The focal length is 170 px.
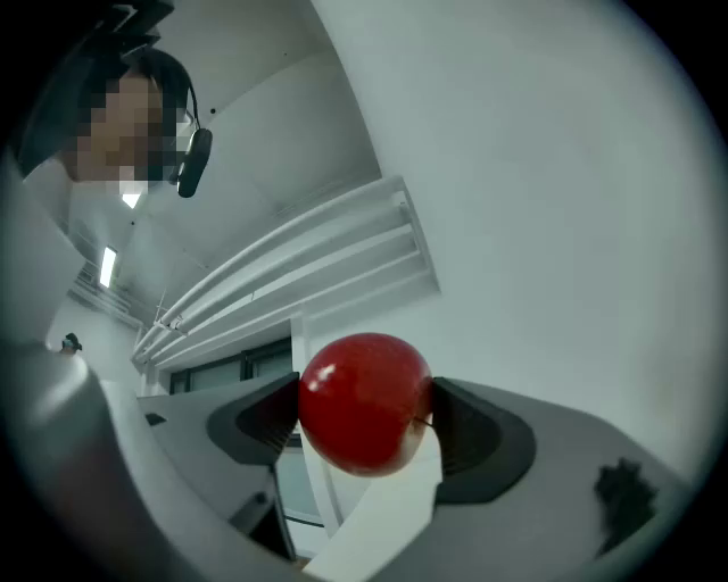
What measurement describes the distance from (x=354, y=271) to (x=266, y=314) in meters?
0.820

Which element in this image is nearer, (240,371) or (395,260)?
(395,260)

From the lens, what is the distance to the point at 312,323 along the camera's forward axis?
1.131m

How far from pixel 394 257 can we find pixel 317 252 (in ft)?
1.653

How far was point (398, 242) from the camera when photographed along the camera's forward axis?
1096 millimetres

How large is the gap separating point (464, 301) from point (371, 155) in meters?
1.742

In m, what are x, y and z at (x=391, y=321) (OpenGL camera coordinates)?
(0.148, -0.179, -0.962)

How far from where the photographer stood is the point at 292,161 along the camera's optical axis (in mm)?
1445

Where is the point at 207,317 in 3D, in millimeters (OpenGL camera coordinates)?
(-1410, -249, -1199)

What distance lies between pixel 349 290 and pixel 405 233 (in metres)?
0.522

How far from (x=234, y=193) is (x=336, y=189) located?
3.840 feet

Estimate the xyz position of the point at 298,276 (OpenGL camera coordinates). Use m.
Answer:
(-0.475, 0.092, -1.161)

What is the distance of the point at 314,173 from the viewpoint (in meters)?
1.590

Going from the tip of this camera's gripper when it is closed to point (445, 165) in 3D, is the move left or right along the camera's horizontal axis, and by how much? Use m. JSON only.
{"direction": "right", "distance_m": 0.221}

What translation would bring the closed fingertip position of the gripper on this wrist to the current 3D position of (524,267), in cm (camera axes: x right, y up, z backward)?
(33.4, 9.9, -17.0)

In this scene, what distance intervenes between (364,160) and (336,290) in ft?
4.752

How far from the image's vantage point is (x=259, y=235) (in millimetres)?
1868

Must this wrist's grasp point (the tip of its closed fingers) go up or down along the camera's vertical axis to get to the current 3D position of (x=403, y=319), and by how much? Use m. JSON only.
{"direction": "down", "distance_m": 0.117}

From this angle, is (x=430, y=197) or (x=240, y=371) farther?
(x=240, y=371)

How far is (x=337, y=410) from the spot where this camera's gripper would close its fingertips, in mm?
32

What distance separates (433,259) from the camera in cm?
85.8

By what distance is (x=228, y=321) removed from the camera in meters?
1.360

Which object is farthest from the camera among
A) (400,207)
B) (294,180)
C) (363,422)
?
(294,180)

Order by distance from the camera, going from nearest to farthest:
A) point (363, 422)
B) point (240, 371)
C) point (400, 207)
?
point (363, 422) < point (400, 207) < point (240, 371)

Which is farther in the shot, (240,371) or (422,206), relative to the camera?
(240,371)

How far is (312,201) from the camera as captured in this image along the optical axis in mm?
1767

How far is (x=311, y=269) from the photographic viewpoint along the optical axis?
1.148m
